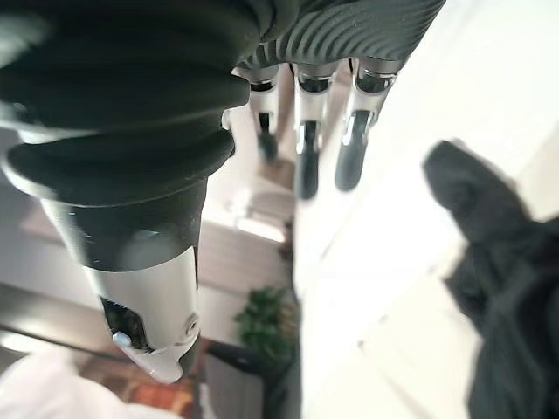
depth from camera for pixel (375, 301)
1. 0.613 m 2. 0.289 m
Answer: 1
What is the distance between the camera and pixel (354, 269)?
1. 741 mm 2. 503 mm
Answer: 1
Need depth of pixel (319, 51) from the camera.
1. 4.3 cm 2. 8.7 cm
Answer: 2
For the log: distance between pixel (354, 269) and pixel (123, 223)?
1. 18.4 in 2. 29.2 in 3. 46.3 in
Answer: 2
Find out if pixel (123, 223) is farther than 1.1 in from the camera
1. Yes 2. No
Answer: 1
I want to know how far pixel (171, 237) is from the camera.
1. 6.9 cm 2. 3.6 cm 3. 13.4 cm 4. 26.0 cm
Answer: 1
